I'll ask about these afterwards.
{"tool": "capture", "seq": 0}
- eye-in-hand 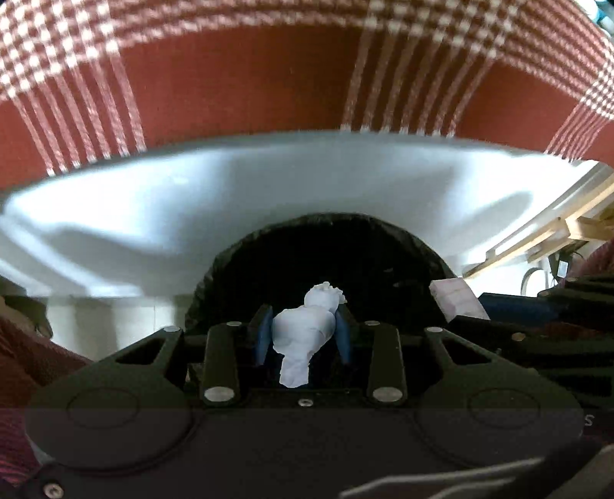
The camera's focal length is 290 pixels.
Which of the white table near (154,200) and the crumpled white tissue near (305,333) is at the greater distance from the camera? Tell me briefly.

The white table.

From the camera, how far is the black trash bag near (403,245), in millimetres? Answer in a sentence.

I'd say 290 mm.

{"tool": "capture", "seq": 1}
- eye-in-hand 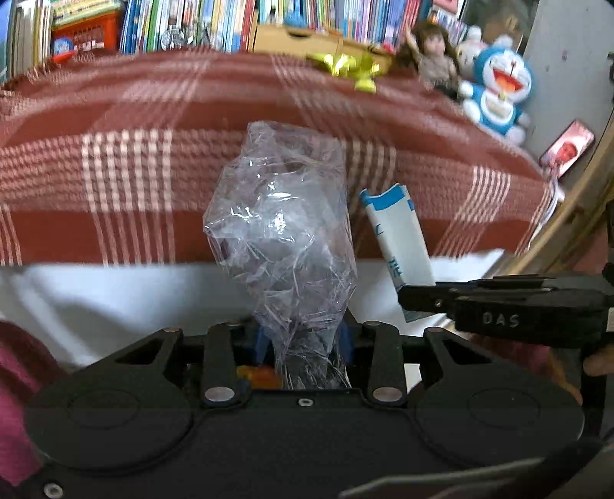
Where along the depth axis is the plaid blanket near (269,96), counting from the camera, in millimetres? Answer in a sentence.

That's 303 mm.

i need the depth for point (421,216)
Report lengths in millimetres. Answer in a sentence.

It's 318 mm away.

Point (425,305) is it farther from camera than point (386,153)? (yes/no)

no

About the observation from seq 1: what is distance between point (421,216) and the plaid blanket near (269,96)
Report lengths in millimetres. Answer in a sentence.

It comes to 228 mm.

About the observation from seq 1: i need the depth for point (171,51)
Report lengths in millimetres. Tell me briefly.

501 mm.

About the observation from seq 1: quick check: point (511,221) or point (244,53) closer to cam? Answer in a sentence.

Point (511,221) is nearer.

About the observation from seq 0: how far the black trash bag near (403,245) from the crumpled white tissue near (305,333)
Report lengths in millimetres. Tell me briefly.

About 199 mm apart.

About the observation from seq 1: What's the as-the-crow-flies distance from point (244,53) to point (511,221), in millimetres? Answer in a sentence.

They're about 659 mm apart.

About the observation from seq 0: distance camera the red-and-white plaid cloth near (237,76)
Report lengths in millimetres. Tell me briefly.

Close to 128 mm.

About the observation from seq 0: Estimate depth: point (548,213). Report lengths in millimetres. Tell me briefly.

435 mm, roughly.

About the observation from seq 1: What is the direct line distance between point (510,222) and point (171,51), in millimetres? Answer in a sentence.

The distance is about 771 mm.

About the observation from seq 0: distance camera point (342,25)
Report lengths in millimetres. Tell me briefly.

Maybe 107 mm.

